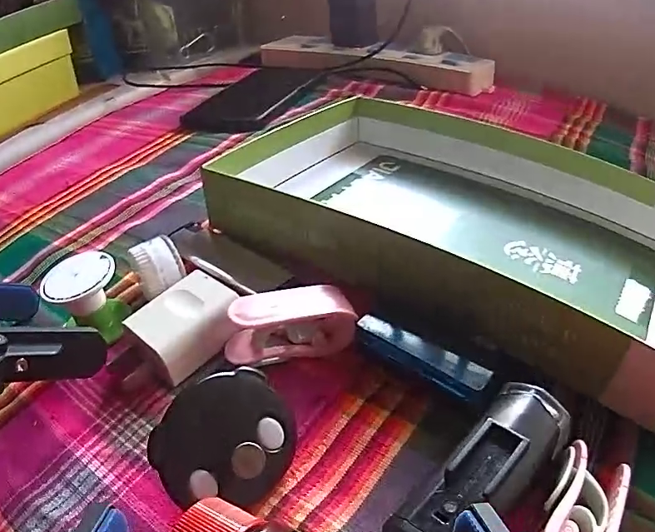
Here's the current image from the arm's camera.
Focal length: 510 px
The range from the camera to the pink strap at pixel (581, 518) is twelve centimetres.
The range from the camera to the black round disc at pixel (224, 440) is fourteen centimetres.
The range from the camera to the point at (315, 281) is twenty-three centimetres.
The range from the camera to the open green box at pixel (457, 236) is twenty-six centimetres.
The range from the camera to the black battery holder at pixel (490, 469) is thirteen centimetres.
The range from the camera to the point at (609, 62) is forty-seven centimetres.
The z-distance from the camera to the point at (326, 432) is seventeen centimetres.
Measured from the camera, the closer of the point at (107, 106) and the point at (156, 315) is the point at (156, 315).
